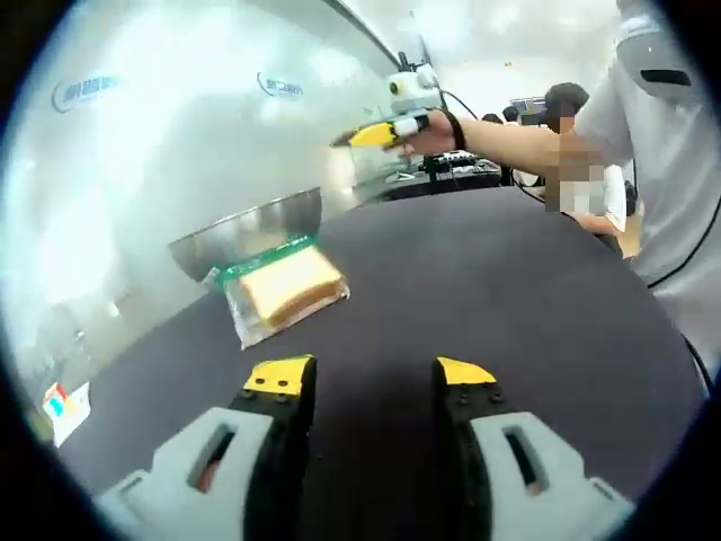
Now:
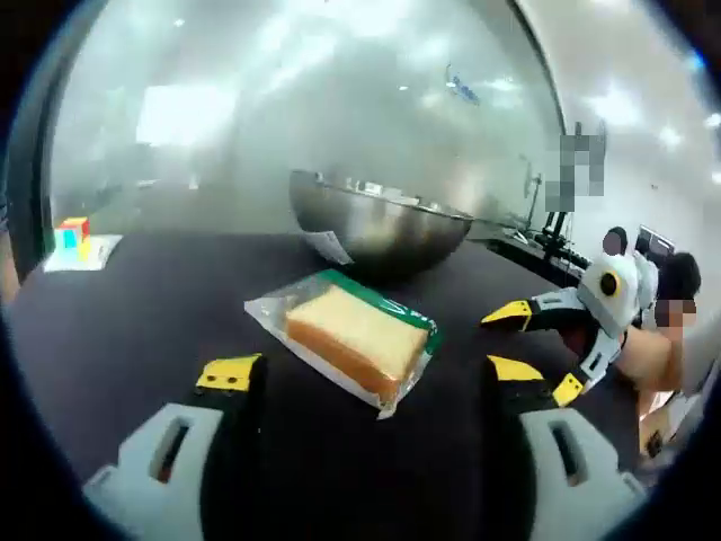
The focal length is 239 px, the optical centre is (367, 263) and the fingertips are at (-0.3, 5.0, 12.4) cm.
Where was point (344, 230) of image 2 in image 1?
[223, 261]
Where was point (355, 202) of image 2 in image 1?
[219, 232]
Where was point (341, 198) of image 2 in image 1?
[208, 236]
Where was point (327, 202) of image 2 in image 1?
[200, 248]
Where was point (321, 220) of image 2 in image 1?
[205, 264]
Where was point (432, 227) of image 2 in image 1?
[285, 211]
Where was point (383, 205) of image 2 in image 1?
[240, 220]
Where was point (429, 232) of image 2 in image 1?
[285, 216]
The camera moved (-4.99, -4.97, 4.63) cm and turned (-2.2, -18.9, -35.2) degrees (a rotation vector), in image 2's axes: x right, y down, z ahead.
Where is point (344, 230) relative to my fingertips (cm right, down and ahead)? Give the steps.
Same point in image 1: (223, 261)
Lens distortion: too large to triangulate
Depth by eye ~ 24.9 cm
Right of the camera = (x - centre x) * depth / focal length = (344 - 367) * 24.9 / 239 = -2.4 cm
Down from the camera = (y - centre y) * depth / focal length = (230 - 263) * 24.9 / 239 = -3.4 cm
From the fingertips = (right, down, depth) - fingertips = (-2.4, -3.4, 24.9) - (-0.3, 5.0, 12.4) = (-2.1, -8.4, 12.5) cm
Between the fingers? no
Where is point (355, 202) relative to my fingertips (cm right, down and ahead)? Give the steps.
Same point in image 1: (219, 232)
Lens distortion: too large to triangulate
Depth by eye ~ 22.8 cm
Right of the camera ~ -1.2 cm
Down from the camera ~ -6.0 cm
From the fingertips = (right, down, depth) - fingertips = (-1.2, -6.0, 22.8) - (-0.3, 5.0, 12.4) = (-0.9, -11.0, 10.4) cm
Between the fingers? no
